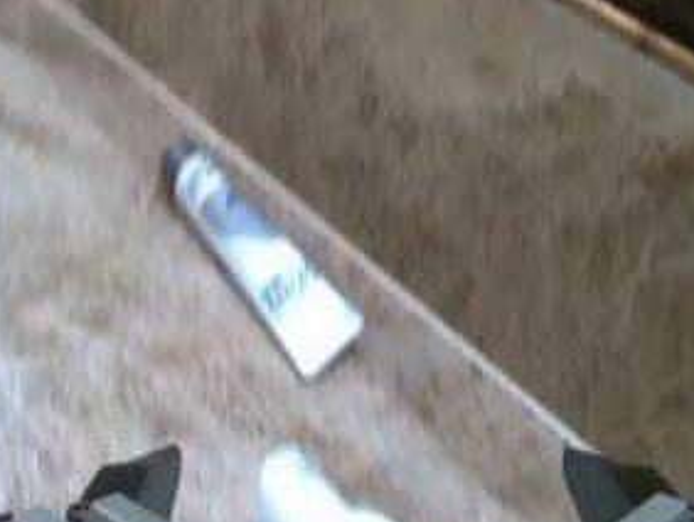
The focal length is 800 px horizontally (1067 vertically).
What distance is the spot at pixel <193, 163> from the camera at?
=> 372 millimetres.
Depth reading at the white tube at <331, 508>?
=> 281 millimetres.
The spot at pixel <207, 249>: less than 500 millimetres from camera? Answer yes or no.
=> Yes.
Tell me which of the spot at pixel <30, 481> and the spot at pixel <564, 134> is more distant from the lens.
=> The spot at pixel <564, 134>.
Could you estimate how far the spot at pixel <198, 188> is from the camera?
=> 366 millimetres.
